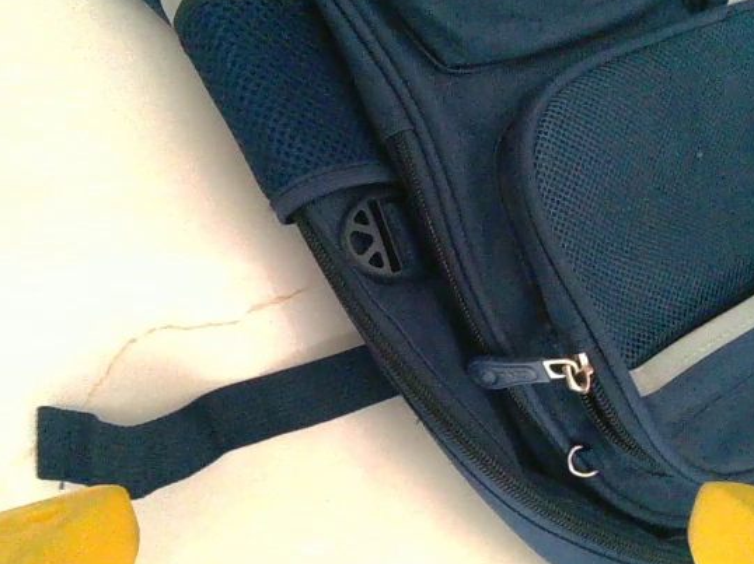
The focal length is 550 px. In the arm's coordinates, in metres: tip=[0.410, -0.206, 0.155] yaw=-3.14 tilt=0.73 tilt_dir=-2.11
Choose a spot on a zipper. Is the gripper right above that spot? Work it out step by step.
Zipper: pixel (674, 560)
Spot straight below the gripper: (269, 451)
Error right in the image ≈ 0.137 m
Error up in the image ≈ -0.040 m
Image right, in the arm's axes = (cos(yaw), sin(yaw)) = (cos(-3.14), sin(-3.14)) = (-1.000, -0.002)
Image up, in the arm's axes = (-sin(yaw), cos(yaw)) = (0.002, -1.000)
Move = error right · image right + error up · image up = 0.137 · (-1.000, -0.002) + (-0.040) · (0.002, -1.000) = (-0.137, 0.040) m
Goal = tip + move = (0.410, -0.206) + (-0.137, 0.040) = (0.273, -0.166) m
Distance to move = √((-0.137)² + 0.040²) = 0.143 m
Lined up (within 0.02 m)? 0.143 ≥ 0.02, so no
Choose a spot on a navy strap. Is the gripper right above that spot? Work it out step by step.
Navy strap: pixel (83, 449)
Spot straight below the gripper: (269, 451)
Error right in the image ≈ -0.063 m
Error up in the image ≈ 0.004 m
Image right, in the arm's axes = (cos(yaw), sin(yaw)) = (cos(-3.14), sin(-3.14)) = (-1.000, -0.002)
Image up, in the arm's axes = (-sin(yaw), cos(yaw)) = (0.002, -1.000)
Move = error right · image right + error up · image up = -0.063 · (-1.000, -0.002) + 0.004 · (0.002, -1.000) = (0.063, -0.004) m
Goal = tip + move = (0.410, -0.206) + (0.063, -0.004) = (0.473, -0.210) m
Distance to move = √(0.063² + (-0.004)²) = 0.063 m
Lined up (within 0.02 m)? 0.063 ≥ 0.02, so no
